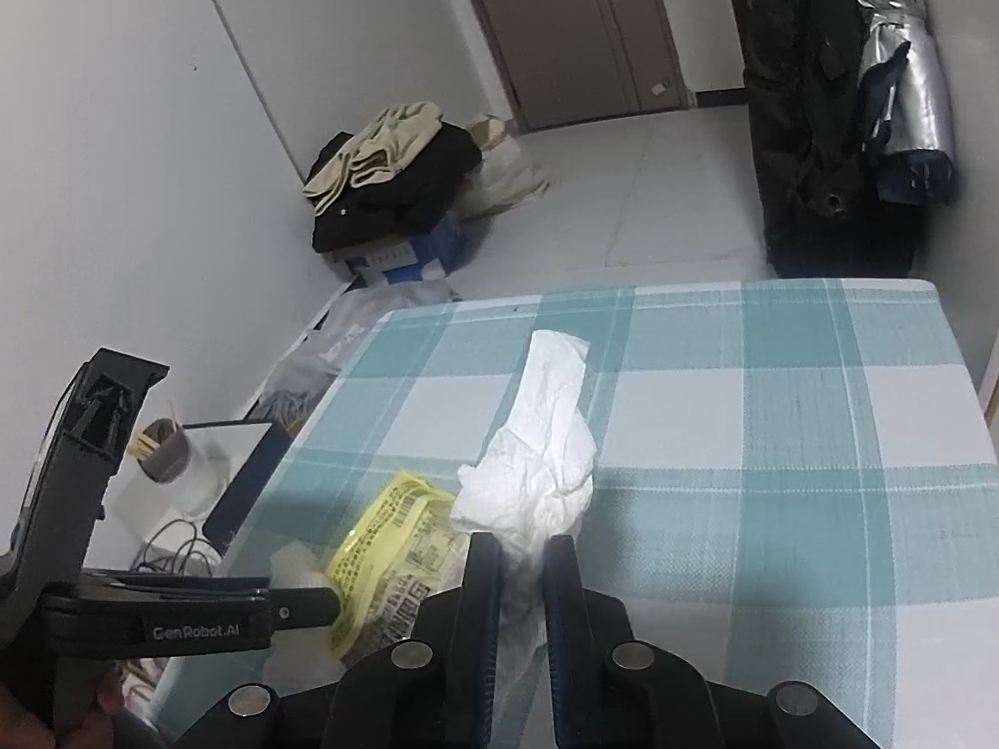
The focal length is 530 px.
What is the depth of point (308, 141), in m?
1.243
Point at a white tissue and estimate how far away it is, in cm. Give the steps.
Position in the image: (526, 494)
Edge pixels: (459, 493), (574, 531)
Apparent size = sqrt((574 - 459)**2 + (531 - 493)**2) = 121 px
Real size ~ 3.0 cm
Distance = focal length * real size / apparent size = 530 * 3.0 / 121 = 13.1 cm
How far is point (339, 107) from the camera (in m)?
1.341
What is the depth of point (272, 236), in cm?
115.9
